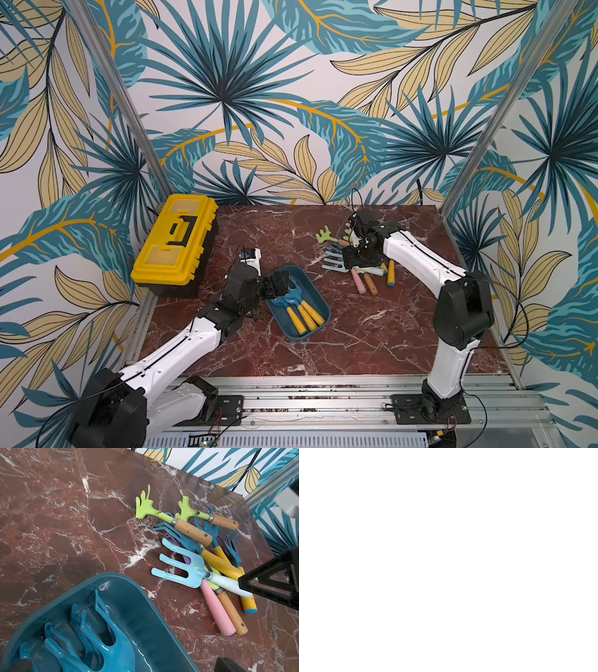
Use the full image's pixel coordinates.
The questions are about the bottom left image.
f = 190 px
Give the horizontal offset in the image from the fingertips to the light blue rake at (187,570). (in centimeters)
right 12.2
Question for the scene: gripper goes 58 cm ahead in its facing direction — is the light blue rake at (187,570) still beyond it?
No
